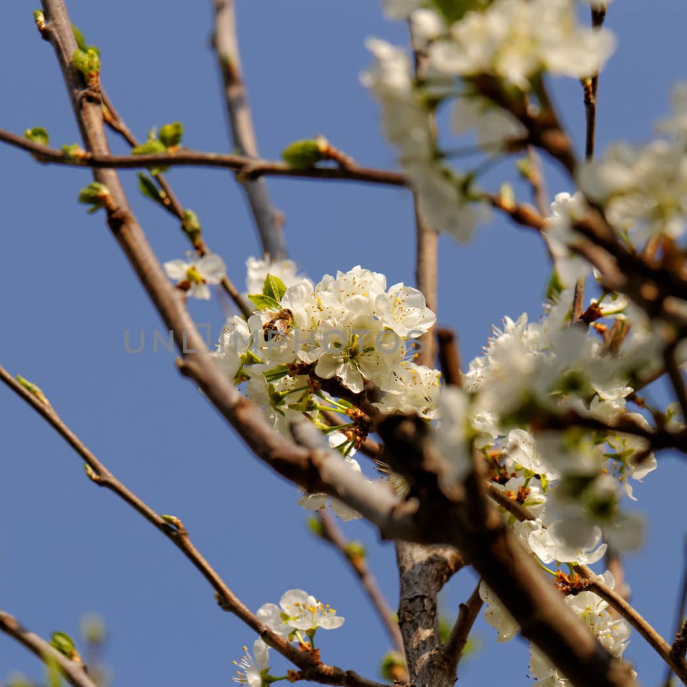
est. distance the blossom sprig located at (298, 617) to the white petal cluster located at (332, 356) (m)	0.123
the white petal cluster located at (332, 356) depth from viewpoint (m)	0.491
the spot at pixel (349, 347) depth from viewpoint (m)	0.498
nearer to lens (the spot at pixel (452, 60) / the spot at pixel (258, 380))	spot at pixel (452, 60)
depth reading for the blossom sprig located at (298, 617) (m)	0.545
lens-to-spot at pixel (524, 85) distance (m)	0.330
